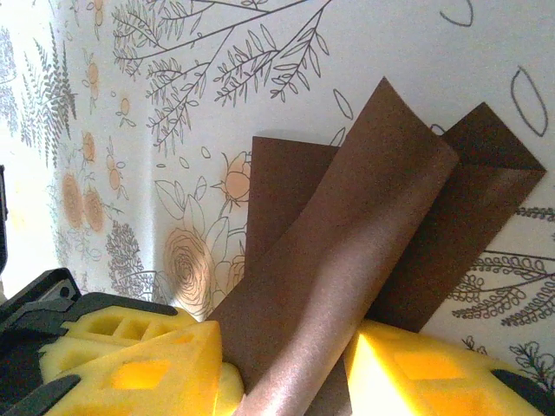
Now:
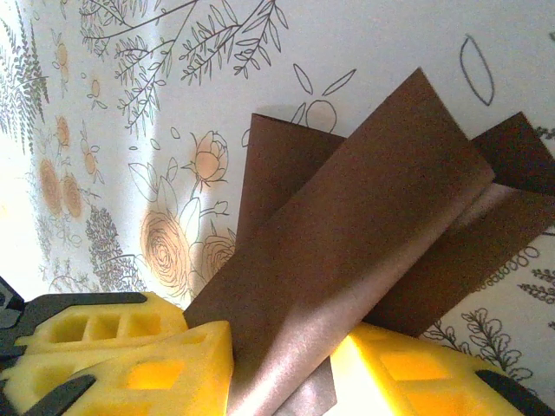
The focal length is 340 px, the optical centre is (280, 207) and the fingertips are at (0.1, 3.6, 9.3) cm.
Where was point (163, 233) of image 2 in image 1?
[188, 251]
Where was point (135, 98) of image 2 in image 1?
[166, 117]
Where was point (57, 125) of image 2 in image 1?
[83, 140]
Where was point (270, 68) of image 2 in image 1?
[309, 93]
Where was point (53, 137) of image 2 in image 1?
[78, 152]
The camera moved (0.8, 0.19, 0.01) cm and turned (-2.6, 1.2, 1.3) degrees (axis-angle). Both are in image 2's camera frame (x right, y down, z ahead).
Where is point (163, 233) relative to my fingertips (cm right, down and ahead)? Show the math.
Same point in image 1: (188, 251)
Lens distortion: small
Corrected for the turn = (188, 251) rotated by (2.6, -1.2, -1.3) degrees = (182, 238)
Parallax in x = 182 - 163 = 19 px
Pixels from centre = 182 - 280 = -98 px
Depth = (focal length * move right - pixels from centre * move ahead) / parallax = (340 * 0.8 - (-98) * 0.01) / 19 = (272 - (-0.98)) / 19 = 272.98 / 19 = 14.4 cm
Right of the camera = (x - centre x) * depth / focal length = (163 - 280) * 14.4 / 340 = -5.0 cm
Down from the camera = (y - centre y) * depth / focal length = (233 - 207) * 14.4 / 340 = 1.1 cm
Offset = (right, down, depth) - fingertips = (-5.0, 1.1, 14.4) - (0.1, 3.6, 9.3) = (-5.1, -2.5, 5.1) cm
If I closed now, would that point be between the fingertips? no
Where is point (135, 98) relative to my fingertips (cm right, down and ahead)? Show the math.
Same point in image 1: (166, 117)
Lens distortion: small
Corrected for the turn = (166, 117) rotated by (2.6, -1.2, -1.3) degrees = (154, 102)
Parallax in x = 154 - 135 = 19 px
Pixels from centre = 154 - 280 = -126 px
Depth = (focal length * move right - pixels from centre * move ahead) / parallax = (340 * 0.8 - (-126) * 0.01) / 19 = (272 - (-1.26)) / 19 = 273.26 / 19 = 14.4 cm
Right of the camera = (x - centre x) * depth / focal length = (135 - 280) * 14.4 / 340 = -6.1 cm
Down from the camera = (y - centre y) * depth / focal length = (98 - 207) * 14.4 / 340 = -4.6 cm
Offset = (right, down, depth) - fingertips = (-6.1, -4.6, 14.4) - (0.1, 3.6, 9.3) = (-6.2, -8.2, 5.1) cm
If I closed now, would that point be between the fingertips? no
